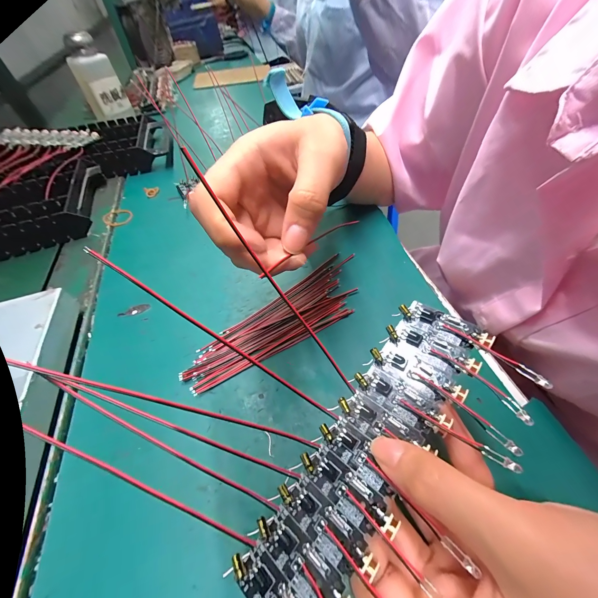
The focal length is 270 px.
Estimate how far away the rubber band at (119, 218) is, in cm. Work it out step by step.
Endpoints: (103, 221), (133, 213)
Actual size ≈ 3.7 cm
Apparent size = √((133 - 103)² + (221 - 213)²) = 31 px
Distance from the camera = focal length · actual size / apparent size = 270 · 3.7 / 31 = 32.2 cm
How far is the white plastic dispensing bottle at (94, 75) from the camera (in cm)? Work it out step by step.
Endpoints: (73, 32), (117, 118)
Actual size ≈ 15.6 cm
Apparent size = √((117 - 73)² + (118 - 32)²) = 97 px
Distance from the camera = focal length · actual size / apparent size = 270 · 15.6 / 97 = 43.4 cm
